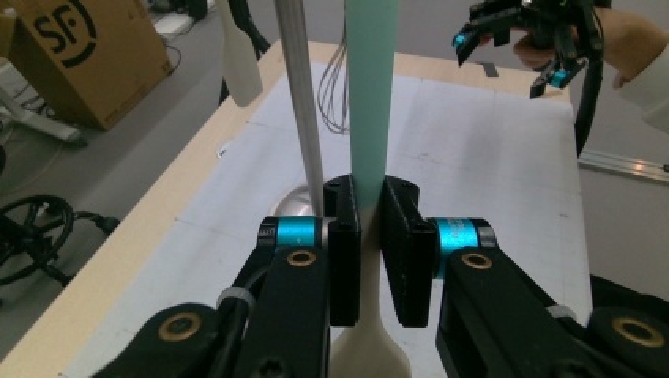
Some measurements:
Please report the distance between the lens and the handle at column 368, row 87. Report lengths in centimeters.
I'd say 8.3cm.
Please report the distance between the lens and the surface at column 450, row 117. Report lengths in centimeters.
I'd say 54.8cm.
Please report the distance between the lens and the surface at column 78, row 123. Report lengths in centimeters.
I'd say 159.3cm.
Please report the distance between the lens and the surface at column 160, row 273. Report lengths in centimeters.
I'd say 41.4cm.
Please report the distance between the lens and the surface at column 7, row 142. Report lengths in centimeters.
I'd say 153.7cm.
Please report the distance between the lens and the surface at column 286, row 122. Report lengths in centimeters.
I'd say 56.5cm.
